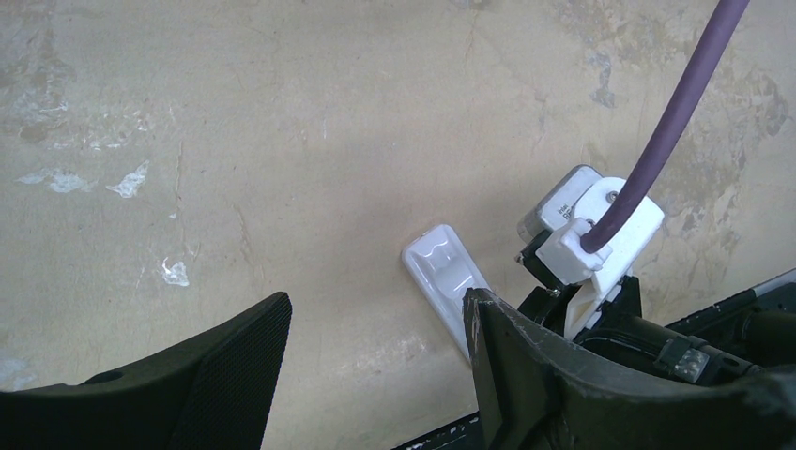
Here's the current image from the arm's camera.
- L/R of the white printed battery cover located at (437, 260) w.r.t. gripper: right
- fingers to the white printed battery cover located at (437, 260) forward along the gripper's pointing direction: 4.5 inches
